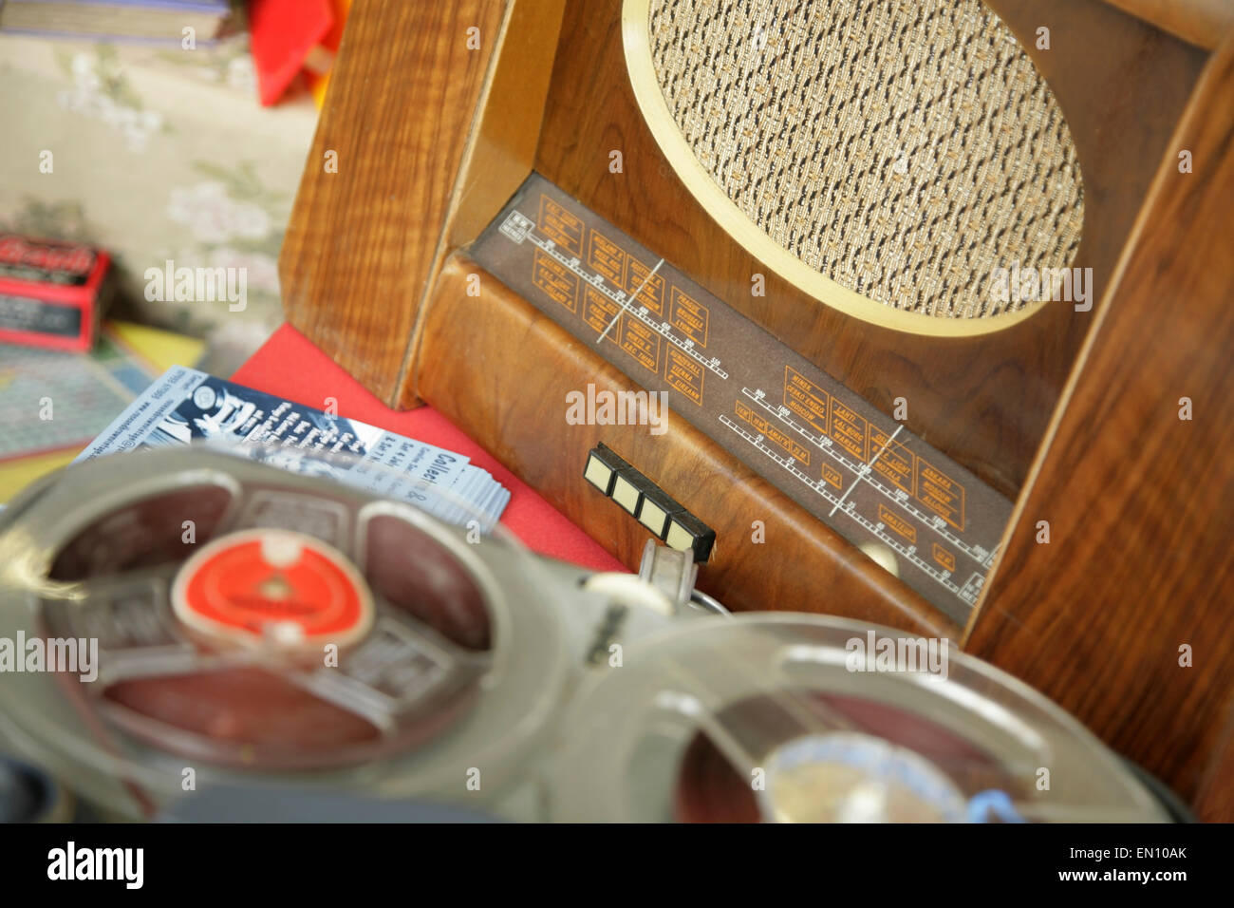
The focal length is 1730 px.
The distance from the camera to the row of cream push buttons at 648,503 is 0.57 metres.
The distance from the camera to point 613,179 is 0.60 metres.
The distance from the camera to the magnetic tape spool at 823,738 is 0.41 metres.
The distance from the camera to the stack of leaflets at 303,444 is 0.61 metres.
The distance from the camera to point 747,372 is 0.57 metres.
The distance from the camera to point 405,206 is 0.62 metres.
